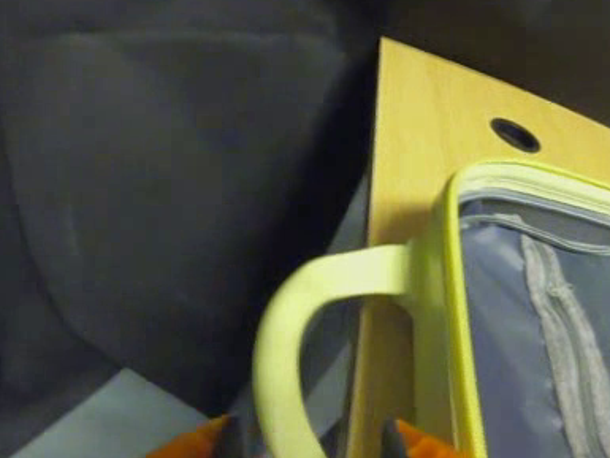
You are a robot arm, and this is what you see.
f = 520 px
Looking through the camera, the surface at (x=122, y=219) is about 24.0 in away.
The z-distance from the camera to the surface at (x=536, y=292) is 10.0 in.
From the viewpoint of this photo, the surface at (x=422, y=114) is 17.9 in away.
The distance from the camera to the surface at (x=198, y=362) comes out to 33.5 in.
Along the camera's viewing axis, the surface at (x=16, y=34) is 15.6 in out.
Between the surface at (x=384, y=100) and the surface at (x=491, y=216), the one that comes first in depth is the surface at (x=491, y=216).
